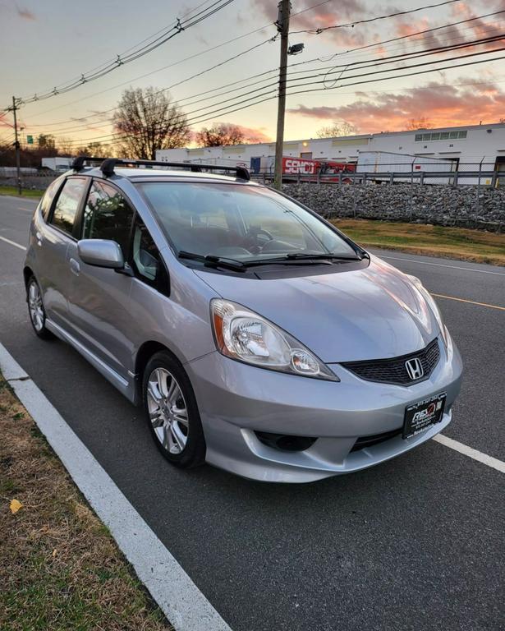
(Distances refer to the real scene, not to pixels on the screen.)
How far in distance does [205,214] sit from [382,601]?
2603 millimetres

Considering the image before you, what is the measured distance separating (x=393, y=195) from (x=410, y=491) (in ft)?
80.6

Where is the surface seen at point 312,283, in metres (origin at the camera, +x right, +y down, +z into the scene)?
(0.36, -0.19, 2.83)

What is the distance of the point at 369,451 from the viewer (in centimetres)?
243

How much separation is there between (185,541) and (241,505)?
14.9 inches

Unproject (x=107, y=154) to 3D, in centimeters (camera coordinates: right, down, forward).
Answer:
(-2421, -2674, 7850)

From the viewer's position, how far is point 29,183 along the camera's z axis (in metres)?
64.1

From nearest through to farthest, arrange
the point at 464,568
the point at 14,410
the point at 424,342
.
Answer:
the point at 464,568, the point at 424,342, the point at 14,410

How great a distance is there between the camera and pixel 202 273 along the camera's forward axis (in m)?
2.71

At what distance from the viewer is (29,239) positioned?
508 centimetres

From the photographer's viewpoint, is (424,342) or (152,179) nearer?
(424,342)

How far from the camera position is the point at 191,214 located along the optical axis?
3.34m

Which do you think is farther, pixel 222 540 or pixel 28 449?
pixel 28 449

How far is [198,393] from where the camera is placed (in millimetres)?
2469

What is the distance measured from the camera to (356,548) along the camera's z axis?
7.46ft

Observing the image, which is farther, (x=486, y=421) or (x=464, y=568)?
(x=486, y=421)

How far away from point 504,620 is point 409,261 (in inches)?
421

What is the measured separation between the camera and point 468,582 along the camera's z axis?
208cm

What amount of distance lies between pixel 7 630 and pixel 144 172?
298cm

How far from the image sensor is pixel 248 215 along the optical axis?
3742 mm

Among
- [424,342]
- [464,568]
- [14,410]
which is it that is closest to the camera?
[464,568]

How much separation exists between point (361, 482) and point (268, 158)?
51830mm

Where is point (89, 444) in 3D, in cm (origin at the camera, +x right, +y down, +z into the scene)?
(-108, 85, 310)
